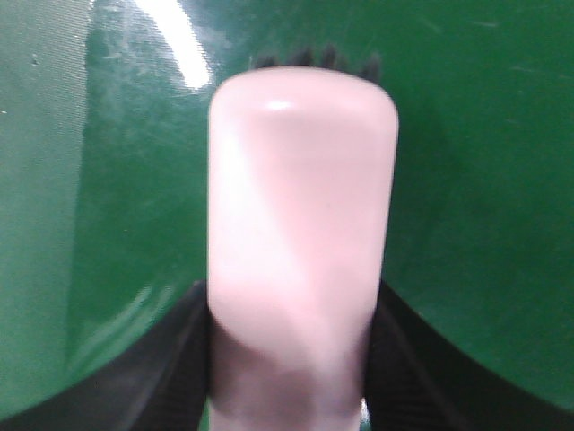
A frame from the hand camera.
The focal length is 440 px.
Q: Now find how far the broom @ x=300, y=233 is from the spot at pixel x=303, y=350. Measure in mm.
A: Around 24 mm, point to point.
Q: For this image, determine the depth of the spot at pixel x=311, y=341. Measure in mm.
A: About 85 mm.
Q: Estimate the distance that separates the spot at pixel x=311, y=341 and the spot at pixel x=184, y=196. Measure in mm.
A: I'd say 152 mm.
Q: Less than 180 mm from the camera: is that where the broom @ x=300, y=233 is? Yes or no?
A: yes
